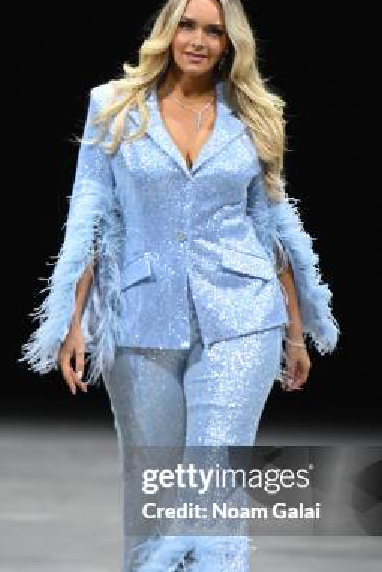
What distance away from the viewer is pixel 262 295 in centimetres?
803

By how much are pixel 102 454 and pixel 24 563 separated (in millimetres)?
6431

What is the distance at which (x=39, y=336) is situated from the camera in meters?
8.04

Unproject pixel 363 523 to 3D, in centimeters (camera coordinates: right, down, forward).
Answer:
(57, 78, 1337)

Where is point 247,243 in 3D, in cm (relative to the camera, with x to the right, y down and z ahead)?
(11, -8, 810)

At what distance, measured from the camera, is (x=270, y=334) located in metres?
8.04

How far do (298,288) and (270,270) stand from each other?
31 cm

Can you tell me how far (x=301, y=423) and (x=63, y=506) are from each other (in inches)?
297

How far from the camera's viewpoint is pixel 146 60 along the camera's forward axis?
27.0ft

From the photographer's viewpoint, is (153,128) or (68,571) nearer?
(153,128)

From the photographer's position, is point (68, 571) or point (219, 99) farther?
point (68, 571)

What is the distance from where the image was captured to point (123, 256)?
8.18m

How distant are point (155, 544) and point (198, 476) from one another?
0.18 meters

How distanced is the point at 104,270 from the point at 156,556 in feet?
2.00

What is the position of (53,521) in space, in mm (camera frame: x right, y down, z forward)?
(-448, 768, 13226)

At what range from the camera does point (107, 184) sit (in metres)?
8.16

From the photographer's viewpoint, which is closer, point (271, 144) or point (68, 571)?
point (271, 144)

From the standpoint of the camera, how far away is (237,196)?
810cm

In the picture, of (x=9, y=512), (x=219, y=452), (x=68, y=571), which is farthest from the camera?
(x=9, y=512)

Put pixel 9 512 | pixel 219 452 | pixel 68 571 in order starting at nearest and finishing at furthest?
1. pixel 219 452
2. pixel 68 571
3. pixel 9 512

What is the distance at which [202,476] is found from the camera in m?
7.92

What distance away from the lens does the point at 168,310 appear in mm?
7973

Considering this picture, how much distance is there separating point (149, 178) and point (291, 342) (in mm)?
539
